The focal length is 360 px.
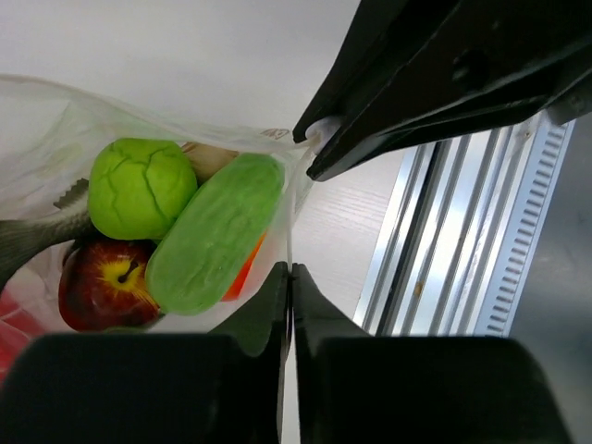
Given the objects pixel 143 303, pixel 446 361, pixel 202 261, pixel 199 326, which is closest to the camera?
pixel 446 361

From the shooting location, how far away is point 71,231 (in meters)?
0.286

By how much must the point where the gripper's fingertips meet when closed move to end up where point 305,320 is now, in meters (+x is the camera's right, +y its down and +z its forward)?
(0.004, 0.004, -0.062)

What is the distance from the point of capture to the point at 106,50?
342 mm

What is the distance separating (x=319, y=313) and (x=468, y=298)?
351mm

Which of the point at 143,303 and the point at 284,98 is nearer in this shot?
the point at 143,303

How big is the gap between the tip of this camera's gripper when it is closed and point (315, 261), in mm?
222

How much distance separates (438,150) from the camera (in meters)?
0.382

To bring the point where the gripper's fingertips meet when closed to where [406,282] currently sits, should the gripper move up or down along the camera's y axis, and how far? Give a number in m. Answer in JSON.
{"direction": "down", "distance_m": 0.041}

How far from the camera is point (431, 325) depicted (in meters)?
0.385

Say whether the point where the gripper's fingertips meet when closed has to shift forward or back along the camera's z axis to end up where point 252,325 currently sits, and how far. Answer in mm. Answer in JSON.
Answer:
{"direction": "back", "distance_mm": 66}

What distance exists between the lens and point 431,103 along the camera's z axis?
0.082 metres

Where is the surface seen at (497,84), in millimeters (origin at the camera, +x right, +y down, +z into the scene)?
(39, -28, 70)

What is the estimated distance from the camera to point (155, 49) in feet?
1.138

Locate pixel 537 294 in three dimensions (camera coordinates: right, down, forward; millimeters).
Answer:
(267, 77, 395)

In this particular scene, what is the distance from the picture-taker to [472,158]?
383 mm

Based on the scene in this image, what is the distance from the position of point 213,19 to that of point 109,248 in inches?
9.70

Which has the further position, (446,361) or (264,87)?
(264,87)

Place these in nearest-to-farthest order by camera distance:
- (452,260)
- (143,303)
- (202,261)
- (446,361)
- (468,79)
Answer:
(446,361) < (468,79) < (202,261) < (143,303) < (452,260)

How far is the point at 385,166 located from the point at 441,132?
0.831ft

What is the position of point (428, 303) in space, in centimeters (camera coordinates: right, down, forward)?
(14.0, 8.4, 38.4)

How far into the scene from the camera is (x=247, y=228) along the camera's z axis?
205 millimetres

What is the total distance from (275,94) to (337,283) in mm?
201

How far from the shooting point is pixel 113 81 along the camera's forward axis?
0.344 metres

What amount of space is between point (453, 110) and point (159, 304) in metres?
0.170

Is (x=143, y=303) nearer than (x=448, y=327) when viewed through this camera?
Yes

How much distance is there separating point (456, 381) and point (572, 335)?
0.486 m
